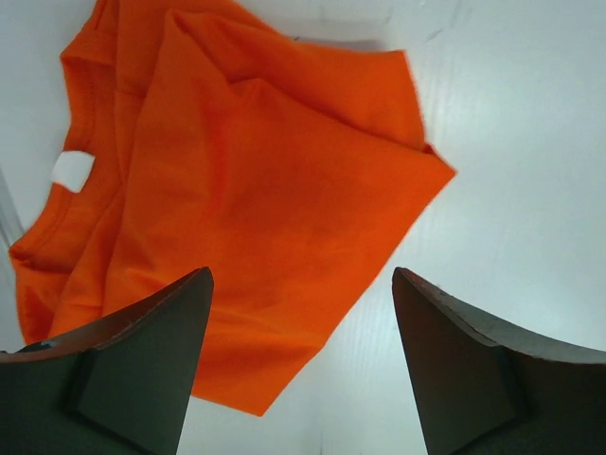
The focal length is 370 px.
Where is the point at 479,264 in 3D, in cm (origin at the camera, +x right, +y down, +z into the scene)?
(13.7, 1.9, 27.3)

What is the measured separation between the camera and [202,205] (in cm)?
21.0

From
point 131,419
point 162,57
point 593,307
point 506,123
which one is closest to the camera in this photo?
point 131,419

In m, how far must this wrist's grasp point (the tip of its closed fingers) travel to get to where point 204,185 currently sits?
0.088

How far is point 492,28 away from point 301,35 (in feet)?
0.347

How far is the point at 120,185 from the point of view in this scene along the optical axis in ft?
0.753

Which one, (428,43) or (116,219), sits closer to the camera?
(428,43)

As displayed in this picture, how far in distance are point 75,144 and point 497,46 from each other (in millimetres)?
251

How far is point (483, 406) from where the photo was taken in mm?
74

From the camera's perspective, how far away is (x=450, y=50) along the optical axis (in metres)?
0.202

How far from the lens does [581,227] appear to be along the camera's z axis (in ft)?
0.854

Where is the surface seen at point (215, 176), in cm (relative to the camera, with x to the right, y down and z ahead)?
(-4.5, -3.4, 20.5)

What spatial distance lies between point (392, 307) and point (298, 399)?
12.8cm

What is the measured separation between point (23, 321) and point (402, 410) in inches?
12.94

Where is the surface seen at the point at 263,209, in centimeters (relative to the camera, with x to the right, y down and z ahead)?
(-1.9, -1.6, 21.1)

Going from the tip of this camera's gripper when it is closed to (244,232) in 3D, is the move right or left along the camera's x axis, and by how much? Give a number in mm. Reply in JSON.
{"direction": "left", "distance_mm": 29}

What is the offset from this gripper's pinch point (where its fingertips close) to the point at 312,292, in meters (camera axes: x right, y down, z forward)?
(0.012, 0.017, 0.089)

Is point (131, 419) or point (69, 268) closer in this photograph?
point (131, 419)

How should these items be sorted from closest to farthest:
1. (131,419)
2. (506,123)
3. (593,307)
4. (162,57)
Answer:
1. (131,419)
2. (162,57)
3. (506,123)
4. (593,307)

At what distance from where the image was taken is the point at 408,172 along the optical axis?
0.657ft

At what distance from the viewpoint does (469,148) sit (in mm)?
229

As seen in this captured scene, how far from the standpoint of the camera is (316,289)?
0.778ft

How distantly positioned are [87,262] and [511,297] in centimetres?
31.3

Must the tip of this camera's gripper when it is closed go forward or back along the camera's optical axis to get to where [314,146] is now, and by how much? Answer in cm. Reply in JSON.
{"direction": "forward", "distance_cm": 4.7}

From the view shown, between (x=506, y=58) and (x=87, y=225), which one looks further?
(x=87, y=225)

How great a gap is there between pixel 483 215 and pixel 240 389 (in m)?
0.214

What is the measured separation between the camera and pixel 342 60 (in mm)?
180
